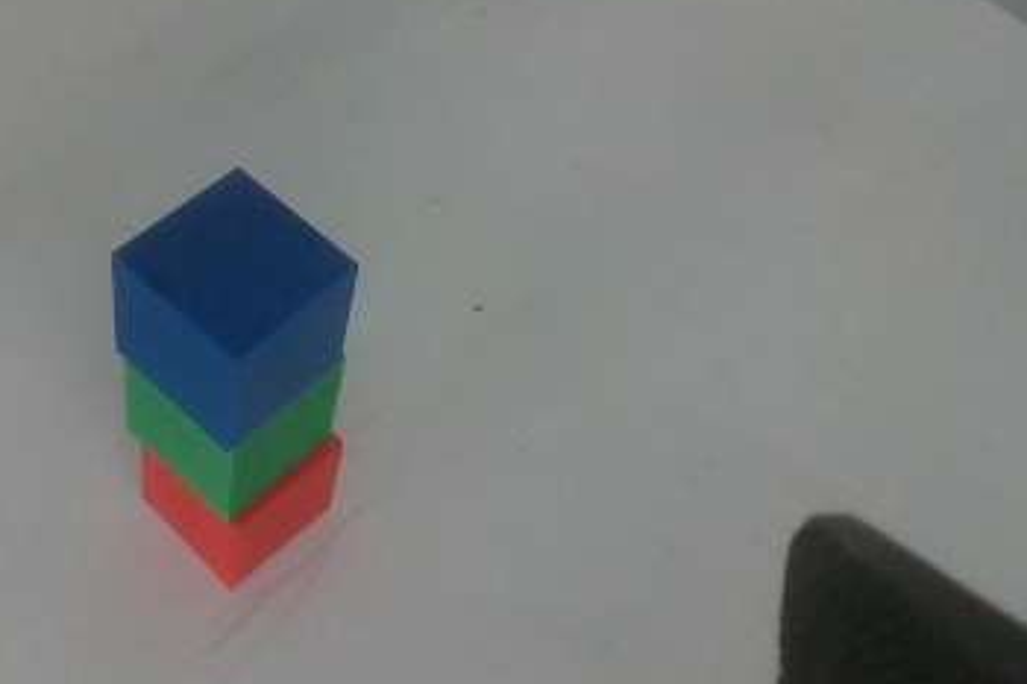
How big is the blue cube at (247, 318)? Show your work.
Real size: about 6.7 cm
Opposite edges: (153, 224), (309, 380)
Size in pixels = sqrt((309 - 153)^2 + (380 - 224)^2) = 221 px
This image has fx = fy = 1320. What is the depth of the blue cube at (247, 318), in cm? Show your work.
Depth = focal length * real size / size in pixels = 1320 * 6.7 / 221 = 40.0 cm
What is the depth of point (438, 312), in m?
0.580
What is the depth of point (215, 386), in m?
0.382
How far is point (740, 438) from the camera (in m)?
0.548
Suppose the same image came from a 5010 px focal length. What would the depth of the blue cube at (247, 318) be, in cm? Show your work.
Depth = focal length * real size / size in pixels = 5010 * 6.7 / 221 = 151.9 cm
